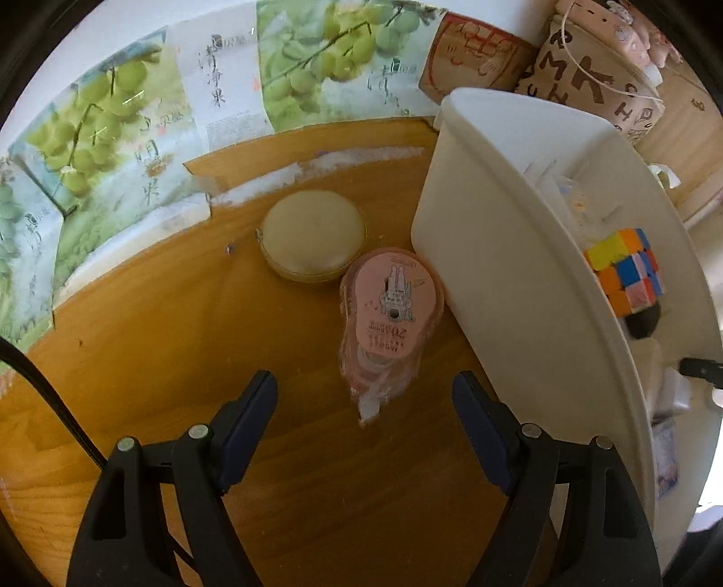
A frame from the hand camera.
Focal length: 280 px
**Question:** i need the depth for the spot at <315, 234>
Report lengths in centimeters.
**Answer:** 13.2 cm.

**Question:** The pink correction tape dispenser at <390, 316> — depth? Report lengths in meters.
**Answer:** Roughly 0.120 m from the viewpoint.

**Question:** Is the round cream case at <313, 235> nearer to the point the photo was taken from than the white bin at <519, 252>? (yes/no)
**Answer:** No.

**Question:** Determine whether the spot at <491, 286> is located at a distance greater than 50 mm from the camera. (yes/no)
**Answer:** Yes.

